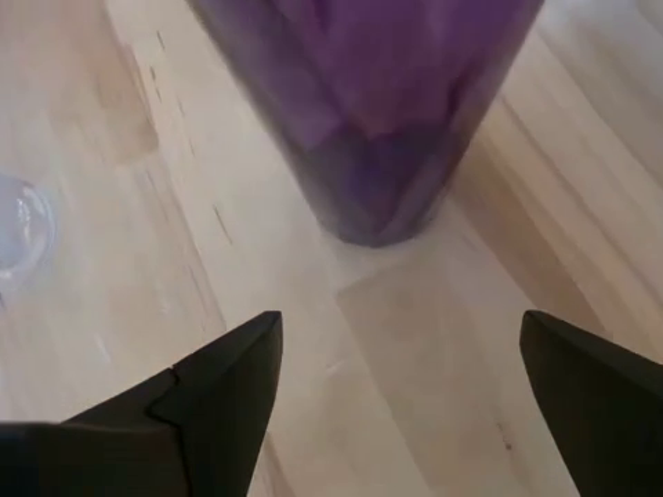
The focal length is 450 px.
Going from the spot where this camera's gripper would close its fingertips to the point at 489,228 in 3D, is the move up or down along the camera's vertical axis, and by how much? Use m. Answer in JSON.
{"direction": "up", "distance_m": 0.028}

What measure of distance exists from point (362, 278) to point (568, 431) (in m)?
0.116

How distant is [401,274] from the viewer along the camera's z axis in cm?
19.3

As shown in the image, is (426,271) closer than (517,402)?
No

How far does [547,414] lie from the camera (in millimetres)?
93

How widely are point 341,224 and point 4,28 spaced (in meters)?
0.234

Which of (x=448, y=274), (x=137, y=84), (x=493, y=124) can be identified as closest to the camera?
(x=448, y=274)

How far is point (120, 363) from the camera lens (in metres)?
0.192

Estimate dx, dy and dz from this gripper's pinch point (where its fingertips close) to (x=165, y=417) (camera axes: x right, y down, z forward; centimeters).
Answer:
(-4.0, 0.3, -4.8)

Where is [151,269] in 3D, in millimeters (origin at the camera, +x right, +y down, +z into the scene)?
(-79, 10, 205)

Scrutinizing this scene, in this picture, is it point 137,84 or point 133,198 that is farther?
point 137,84

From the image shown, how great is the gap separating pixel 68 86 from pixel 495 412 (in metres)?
0.263

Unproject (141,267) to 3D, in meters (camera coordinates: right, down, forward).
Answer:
(-0.084, 0.008, 0.206)

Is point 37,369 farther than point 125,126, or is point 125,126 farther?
point 125,126

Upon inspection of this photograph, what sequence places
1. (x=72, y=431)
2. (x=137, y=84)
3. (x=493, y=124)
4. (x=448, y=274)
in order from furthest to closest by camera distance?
(x=137, y=84) → (x=493, y=124) → (x=448, y=274) → (x=72, y=431)

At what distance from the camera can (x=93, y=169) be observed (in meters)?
0.227

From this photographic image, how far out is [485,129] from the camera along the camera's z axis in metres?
0.214

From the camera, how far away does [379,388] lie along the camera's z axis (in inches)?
7.00

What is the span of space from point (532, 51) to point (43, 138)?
25.4 cm

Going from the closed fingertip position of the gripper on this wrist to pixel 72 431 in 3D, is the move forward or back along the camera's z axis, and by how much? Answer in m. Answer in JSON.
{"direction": "back", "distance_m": 0.068}

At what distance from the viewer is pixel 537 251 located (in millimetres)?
191

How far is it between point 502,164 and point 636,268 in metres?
0.074

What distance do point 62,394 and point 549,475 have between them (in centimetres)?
19.5

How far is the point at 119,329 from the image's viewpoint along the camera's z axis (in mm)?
198

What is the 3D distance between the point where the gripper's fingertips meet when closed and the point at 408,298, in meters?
0.082

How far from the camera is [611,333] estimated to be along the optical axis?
17.6 centimetres

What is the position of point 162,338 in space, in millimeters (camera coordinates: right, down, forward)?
(-71, 38, 194)
